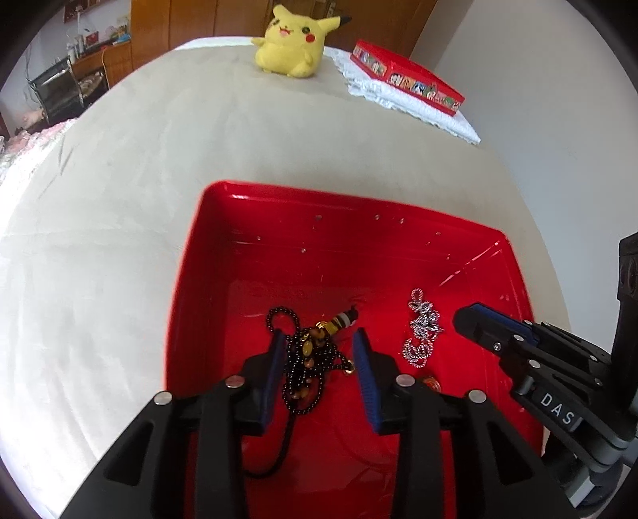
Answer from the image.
What's nearer the camera in this picture, pixel (394, 413) or pixel (400, 360)?
A: pixel (400, 360) B: pixel (394, 413)
B
Is pixel (389, 224) less than 300 millimetres out from the lens?
A: Yes B: No
A
What's the distance to pixel (400, 385) from the camera position?
A: 289 millimetres B: 73 millimetres C: 145 millimetres
B
Hey, which is nearer the camera, pixel (401, 70) or pixel (176, 158)?
A: pixel (401, 70) B: pixel (176, 158)
B
Pixel (341, 397) — depth?
A: 98 millimetres B: 243 millimetres C: 383 millimetres D: 154 millimetres
D
